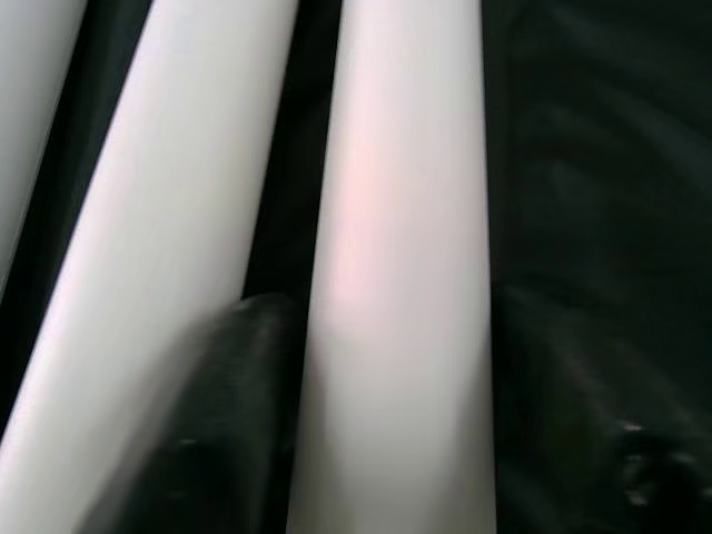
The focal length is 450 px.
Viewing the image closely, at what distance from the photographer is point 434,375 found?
0.249 feet

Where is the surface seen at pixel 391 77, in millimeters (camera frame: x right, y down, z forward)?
(7, -39, 95)

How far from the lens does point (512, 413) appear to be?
0.260 feet

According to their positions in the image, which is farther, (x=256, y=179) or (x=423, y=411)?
(x=256, y=179)

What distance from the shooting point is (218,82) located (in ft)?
0.317

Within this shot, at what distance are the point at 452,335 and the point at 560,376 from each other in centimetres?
1.9

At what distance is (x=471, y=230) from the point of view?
88 mm

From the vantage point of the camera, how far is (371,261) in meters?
0.083

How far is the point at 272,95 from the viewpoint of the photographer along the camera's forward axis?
0.359ft

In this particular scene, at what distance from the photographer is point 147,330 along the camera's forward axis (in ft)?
0.250

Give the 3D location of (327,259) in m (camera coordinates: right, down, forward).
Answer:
(-0.005, 0.000, 0.087)

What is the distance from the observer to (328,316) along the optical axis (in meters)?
0.082

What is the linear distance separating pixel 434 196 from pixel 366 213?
0.014 metres

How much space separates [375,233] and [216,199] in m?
0.032

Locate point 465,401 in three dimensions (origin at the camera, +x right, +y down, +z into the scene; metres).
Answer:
(0.019, 0.024, 0.076)

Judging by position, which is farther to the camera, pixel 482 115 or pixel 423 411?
pixel 482 115

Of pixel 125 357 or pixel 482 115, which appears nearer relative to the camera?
pixel 125 357

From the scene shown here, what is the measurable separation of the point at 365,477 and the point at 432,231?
1.73 inches

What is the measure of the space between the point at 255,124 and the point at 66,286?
5.1 centimetres

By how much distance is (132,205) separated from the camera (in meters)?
0.083

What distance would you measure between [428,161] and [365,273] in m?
0.026
